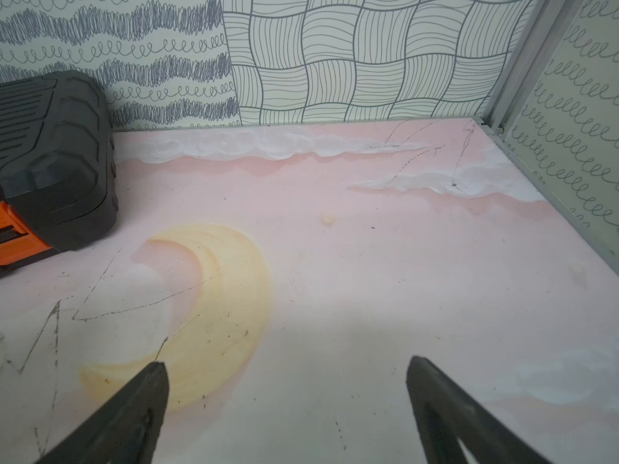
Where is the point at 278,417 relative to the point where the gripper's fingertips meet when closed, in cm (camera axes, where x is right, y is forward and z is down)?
(-1.1, 6.0, 5.5)

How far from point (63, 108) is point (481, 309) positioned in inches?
16.79

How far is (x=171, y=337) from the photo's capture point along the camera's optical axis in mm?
182

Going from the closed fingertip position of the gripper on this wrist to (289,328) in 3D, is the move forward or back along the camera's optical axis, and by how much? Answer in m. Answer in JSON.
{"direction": "forward", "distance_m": 0.095}

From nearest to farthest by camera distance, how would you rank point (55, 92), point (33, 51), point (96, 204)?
1. point (96, 204)
2. point (55, 92)
3. point (33, 51)

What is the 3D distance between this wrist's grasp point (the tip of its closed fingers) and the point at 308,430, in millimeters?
82

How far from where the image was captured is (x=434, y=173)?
0.31 m

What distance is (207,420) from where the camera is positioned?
0.15m

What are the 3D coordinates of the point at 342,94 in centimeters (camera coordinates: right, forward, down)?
(4.8, 39.5, -19.3)

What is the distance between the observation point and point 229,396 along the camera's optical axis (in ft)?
0.53

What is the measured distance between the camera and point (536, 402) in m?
0.17

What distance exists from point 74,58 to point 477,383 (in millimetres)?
559

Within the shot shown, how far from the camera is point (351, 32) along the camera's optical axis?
1.119 feet

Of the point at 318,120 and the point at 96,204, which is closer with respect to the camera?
the point at 96,204

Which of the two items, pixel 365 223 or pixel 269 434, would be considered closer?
pixel 269 434

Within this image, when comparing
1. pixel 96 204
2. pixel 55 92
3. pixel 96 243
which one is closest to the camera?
pixel 96 204

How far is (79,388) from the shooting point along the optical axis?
0.521 feet

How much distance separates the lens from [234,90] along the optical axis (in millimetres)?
377

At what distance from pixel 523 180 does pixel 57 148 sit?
0.45 meters

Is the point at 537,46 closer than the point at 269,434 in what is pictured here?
No

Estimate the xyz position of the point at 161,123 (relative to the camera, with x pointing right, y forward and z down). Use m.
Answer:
(-0.245, 0.402, -0.167)

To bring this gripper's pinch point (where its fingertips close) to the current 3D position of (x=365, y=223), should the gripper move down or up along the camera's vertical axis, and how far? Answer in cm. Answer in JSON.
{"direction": "up", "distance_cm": 5.7}

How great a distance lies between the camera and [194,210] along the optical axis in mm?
265

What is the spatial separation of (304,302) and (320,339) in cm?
2.9

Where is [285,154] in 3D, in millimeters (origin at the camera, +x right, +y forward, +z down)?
(-33, 333, -93)

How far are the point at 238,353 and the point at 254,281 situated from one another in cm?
5.4

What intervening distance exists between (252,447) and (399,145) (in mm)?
332
